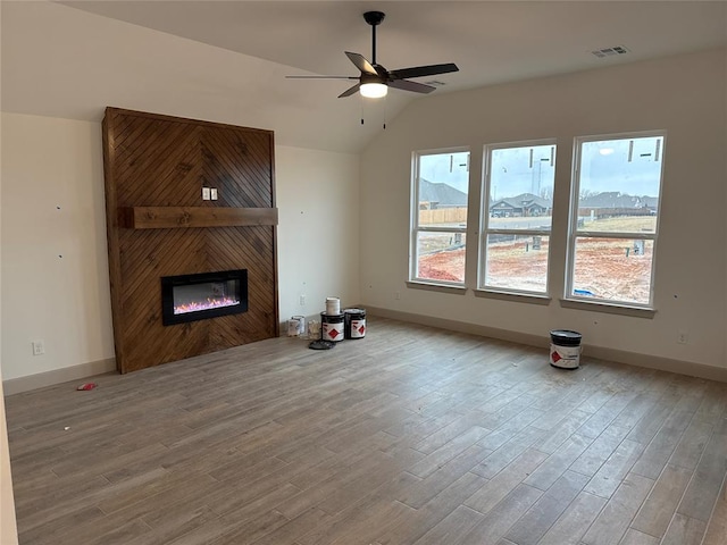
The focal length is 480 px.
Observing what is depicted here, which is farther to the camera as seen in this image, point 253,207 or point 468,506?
point 253,207

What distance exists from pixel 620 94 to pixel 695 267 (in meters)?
1.83

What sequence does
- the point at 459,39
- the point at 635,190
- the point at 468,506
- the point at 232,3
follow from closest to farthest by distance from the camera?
1. the point at 468,506
2. the point at 232,3
3. the point at 459,39
4. the point at 635,190

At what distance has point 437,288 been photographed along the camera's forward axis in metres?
6.41

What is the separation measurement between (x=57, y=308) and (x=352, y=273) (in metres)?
3.90

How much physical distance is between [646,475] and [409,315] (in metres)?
4.04

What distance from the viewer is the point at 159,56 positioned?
4051mm

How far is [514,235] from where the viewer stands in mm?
5727

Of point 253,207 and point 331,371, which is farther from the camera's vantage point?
point 253,207

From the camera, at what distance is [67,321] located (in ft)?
14.5

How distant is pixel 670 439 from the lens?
3371mm

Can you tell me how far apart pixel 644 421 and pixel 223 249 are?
170 inches

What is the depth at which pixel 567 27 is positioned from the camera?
374 cm

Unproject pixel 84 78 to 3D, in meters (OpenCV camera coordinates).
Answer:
(-2.32, -1.61, 3.98)

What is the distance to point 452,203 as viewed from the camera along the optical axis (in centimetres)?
626

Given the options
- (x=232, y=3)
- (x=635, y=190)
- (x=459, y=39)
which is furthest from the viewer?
(x=635, y=190)

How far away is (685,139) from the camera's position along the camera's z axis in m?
4.46

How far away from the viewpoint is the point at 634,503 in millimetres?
2658

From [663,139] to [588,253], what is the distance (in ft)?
4.30

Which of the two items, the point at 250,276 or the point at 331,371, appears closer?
the point at 331,371

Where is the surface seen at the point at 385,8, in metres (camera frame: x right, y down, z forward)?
(0.16, -1.88, 3.41)

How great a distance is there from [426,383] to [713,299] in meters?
2.78

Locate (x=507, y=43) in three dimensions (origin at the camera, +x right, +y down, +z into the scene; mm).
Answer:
(1239, -1974, 4129)
